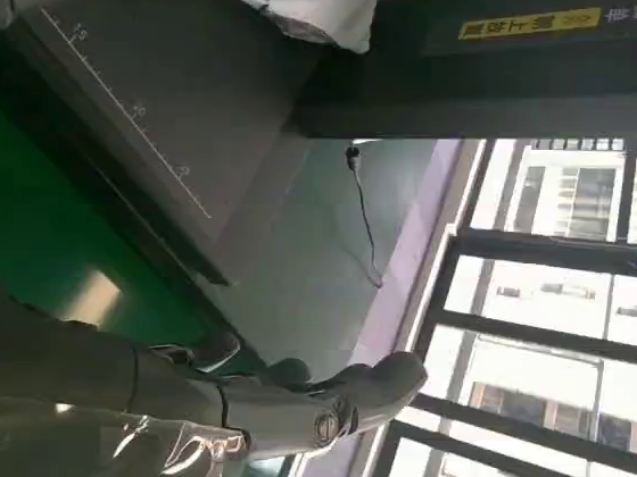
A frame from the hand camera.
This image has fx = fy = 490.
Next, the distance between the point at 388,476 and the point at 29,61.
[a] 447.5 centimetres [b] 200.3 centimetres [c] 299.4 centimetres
[c] 299.4 centimetres
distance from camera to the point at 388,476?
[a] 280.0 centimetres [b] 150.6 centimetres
[a] 280.0 centimetres
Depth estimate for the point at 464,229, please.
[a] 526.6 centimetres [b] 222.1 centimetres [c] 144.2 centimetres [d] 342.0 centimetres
[d] 342.0 centimetres
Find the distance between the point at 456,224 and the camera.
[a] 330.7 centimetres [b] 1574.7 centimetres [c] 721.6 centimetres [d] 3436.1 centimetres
[a] 330.7 centimetres
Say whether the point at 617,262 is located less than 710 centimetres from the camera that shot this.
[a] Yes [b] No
[a] Yes
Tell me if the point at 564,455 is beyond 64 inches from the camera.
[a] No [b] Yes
[b] Yes
